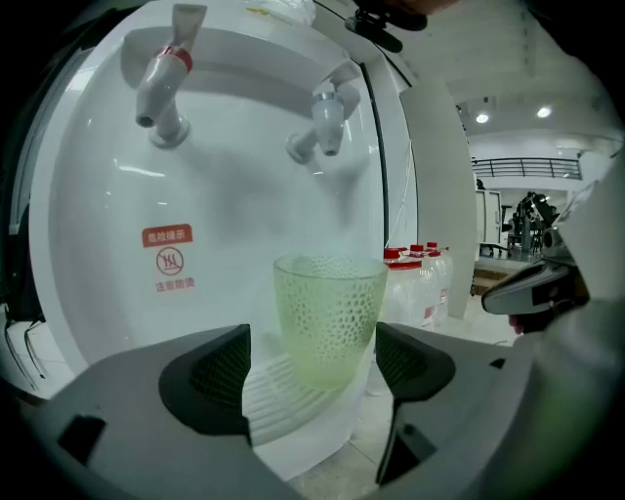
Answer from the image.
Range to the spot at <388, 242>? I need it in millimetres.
1159
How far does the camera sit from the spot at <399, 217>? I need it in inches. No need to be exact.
41
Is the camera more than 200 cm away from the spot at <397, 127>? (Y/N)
N
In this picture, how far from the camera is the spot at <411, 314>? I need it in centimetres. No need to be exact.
43
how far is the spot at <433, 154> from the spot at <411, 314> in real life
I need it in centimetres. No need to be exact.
111
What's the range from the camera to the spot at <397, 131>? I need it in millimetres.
938
